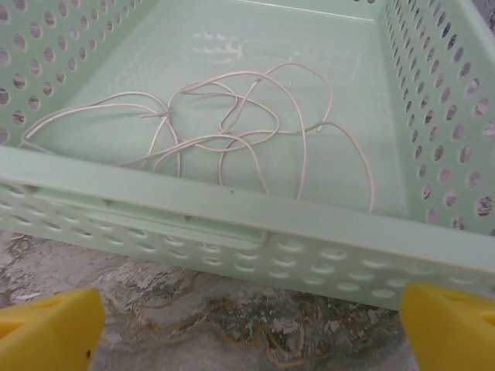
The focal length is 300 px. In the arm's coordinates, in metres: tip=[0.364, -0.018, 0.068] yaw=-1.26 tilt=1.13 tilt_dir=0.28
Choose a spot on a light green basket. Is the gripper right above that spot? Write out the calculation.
Light green basket: at (231, 208)
Going straight down, the gripper lands at: (244, 340)
Offset right in the picture ~ -0.007 m
Offset up in the picture ~ 0.014 m
Picture right, in the arm's axes = (cos(yaw), sin(yaw)) = (cos(-1.26), sin(-1.26)) = (0.306, -0.952)
Picture up, in the arm's axes = (-sin(yaw), cos(yaw)) = (0.952, 0.306)
Move = offset right * picture right + offset up * picture up = -0.007 * (0.306, -0.952) + 0.014 * (0.952, 0.306) = (0.011, 0.011) m
Goal = tip + move = (0.364, -0.018) + (0.011, 0.011) = (0.375, -0.007) m
Distance to move = sqrt(0.011**2 + 0.011**2) = 0.016 m
Lined up (within 0.02 m)? 0.016 < 0.02, so yes
